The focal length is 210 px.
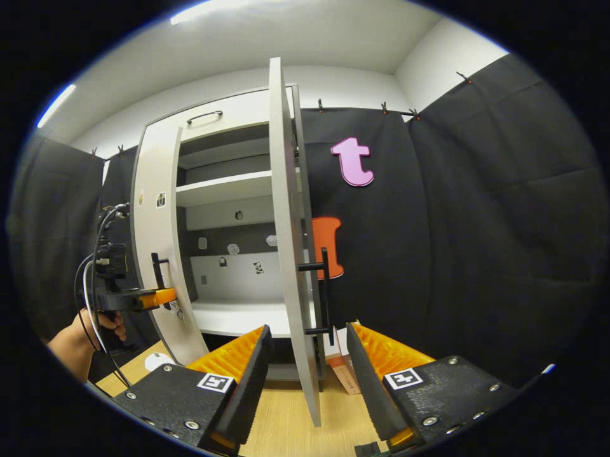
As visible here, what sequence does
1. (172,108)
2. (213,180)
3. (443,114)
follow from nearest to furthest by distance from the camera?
(213,180) → (443,114) → (172,108)

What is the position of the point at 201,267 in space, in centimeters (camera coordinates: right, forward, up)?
(-19.6, 34.4, -8.3)

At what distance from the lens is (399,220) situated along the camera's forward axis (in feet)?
1.35

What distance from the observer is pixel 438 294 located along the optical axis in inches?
14.84

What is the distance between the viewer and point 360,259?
1.345 ft

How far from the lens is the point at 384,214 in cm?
41.6

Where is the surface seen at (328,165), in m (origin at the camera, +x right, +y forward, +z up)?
(0.052, 0.426, 0.156)

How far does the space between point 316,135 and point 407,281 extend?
0.43 metres

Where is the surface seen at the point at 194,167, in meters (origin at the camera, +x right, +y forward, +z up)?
(-0.217, 0.343, 0.139)

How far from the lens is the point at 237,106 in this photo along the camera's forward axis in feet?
0.74

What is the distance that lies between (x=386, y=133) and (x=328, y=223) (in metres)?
0.30

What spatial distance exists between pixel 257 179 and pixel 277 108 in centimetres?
15.9

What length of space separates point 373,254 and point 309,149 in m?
0.30

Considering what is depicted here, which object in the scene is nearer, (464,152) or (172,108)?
(464,152)

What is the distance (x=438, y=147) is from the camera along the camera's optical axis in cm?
36.7

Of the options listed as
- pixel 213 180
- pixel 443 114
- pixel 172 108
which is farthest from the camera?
pixel 172 108

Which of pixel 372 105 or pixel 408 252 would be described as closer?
pixel 408 252

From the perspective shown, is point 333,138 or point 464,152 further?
point 333,138

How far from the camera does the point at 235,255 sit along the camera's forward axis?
0.34 meters

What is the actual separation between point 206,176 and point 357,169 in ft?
1.04

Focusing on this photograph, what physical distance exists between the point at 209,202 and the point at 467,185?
1.657ft

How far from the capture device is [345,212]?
420 mm

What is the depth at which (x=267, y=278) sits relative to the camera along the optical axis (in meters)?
0.34
